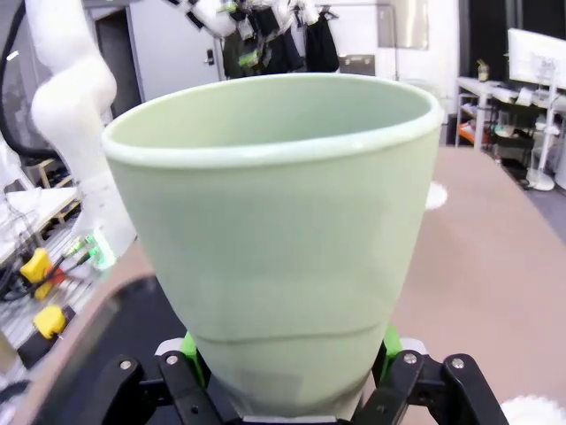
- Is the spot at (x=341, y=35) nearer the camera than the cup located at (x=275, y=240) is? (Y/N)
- N
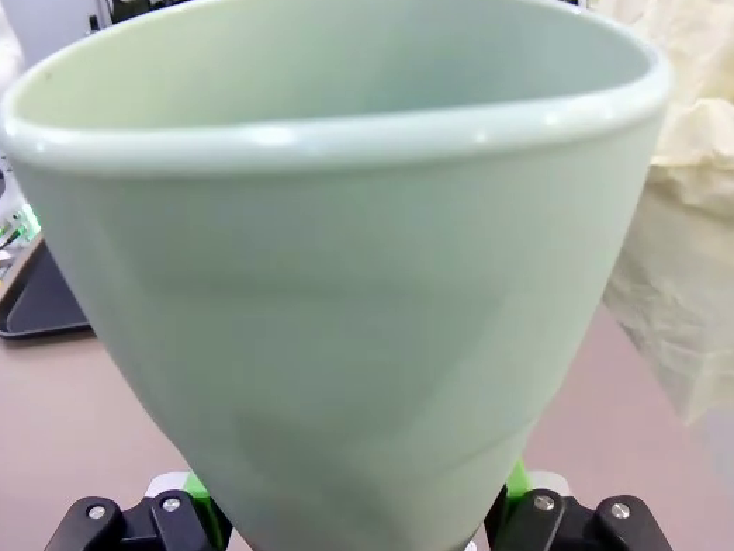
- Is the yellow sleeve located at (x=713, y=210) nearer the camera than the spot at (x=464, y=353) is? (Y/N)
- N
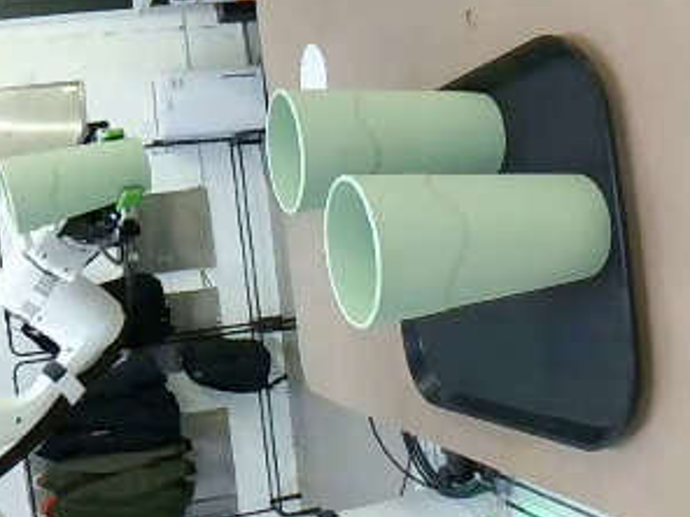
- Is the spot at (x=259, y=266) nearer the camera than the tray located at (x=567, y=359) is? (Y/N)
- N
